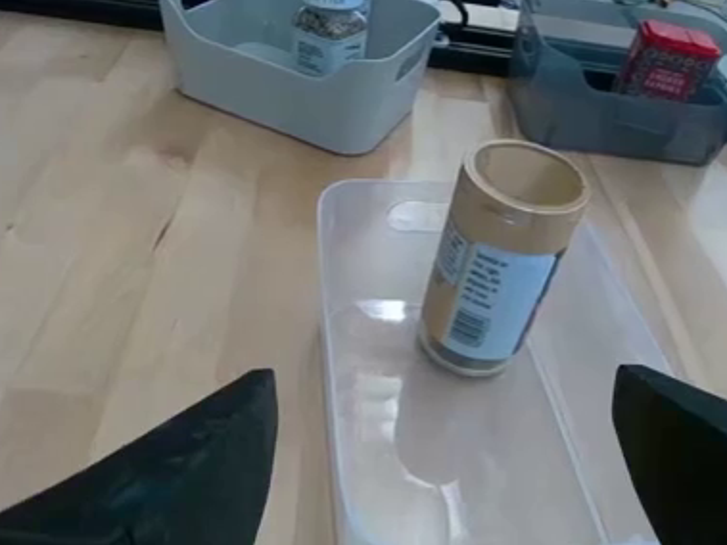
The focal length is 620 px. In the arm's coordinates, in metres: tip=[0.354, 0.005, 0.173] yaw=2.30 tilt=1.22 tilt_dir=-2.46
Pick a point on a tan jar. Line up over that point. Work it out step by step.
Tan jar: at (497, 256)
Going straight down, the gripper lands: below the image
Gap right in the image ≈ 0.050 m
Gap up in the image ≈ 0.150 m
Image right, in the arm's axes = (cos(yaw), sin(yaw)) = (cos(2.30), sin(2.30)) = (-0.666, 0.746)
Image up, in the arm's axes = (-sin(yaw), cos(yaw)) = (-0.746, -0.666)
Move = gap right · image right + gap up · image up = 0.050 · (-0.666, 0.746) + 0.150 · (-0.746, -0.666) = (-0.145, -0.063) m
Goal = tip + move = (0.354, 0.005) + (-0.145, -0.063) = (0.209, -0.058) m
Length of the move = √((-0.145)² + (-0.063)²) = 0.158 m
Already lined up (within 0.02 m)? 0.158 ≥ 0.02, so no
